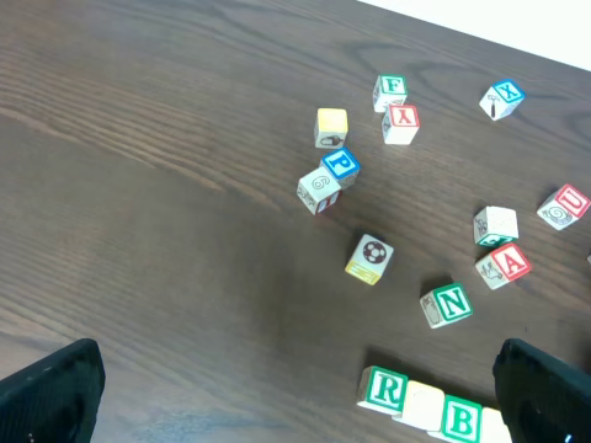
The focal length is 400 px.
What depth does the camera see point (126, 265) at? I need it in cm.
36.2 centimetres
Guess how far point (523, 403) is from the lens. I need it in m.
0.080 metres
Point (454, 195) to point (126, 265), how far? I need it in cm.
33.8 centimetres
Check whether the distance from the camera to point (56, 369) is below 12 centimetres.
yep
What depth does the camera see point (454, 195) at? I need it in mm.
427 millimetres
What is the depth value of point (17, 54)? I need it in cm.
45.8 centimetres
